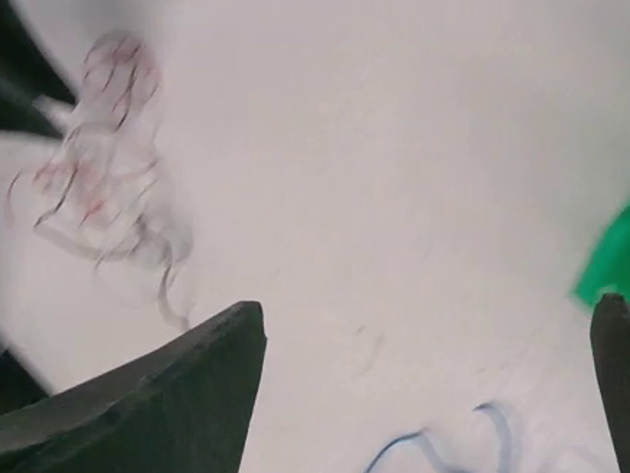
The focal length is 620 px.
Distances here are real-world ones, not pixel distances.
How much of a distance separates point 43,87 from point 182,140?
9.4 cm

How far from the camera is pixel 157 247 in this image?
51.6 centimetres

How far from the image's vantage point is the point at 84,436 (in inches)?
3.13

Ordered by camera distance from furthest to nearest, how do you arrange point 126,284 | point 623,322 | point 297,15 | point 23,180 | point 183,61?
point 23,180 → point 126,284 → point 183,61 → point 297,15 → point 623,322

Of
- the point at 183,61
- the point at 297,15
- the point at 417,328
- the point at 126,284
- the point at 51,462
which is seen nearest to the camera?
the point at 51,462

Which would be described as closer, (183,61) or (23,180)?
(183,61)

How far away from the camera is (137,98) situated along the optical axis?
1.700 feet

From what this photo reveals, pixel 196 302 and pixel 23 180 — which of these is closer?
pixel 196 302

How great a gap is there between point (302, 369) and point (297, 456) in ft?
0.206

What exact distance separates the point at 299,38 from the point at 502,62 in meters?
0.145

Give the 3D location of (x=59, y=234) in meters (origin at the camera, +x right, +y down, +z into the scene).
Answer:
(-0.217, -0.002, 0.593)

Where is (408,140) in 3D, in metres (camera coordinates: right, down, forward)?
(0.058, -0.058, 0.373)

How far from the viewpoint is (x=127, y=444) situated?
0.089m

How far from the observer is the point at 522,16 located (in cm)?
32.5

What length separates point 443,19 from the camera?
35.4 centimetres

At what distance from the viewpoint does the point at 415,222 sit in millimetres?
374

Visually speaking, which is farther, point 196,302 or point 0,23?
point 196,302

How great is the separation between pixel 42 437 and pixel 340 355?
1.134ft

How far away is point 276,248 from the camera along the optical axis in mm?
443

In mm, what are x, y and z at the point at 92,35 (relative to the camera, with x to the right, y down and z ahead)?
(-176, -164, 547)

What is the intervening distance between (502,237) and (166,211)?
27.4 centimetres

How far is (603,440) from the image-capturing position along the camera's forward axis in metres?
0.312

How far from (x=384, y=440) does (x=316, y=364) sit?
0.225ft
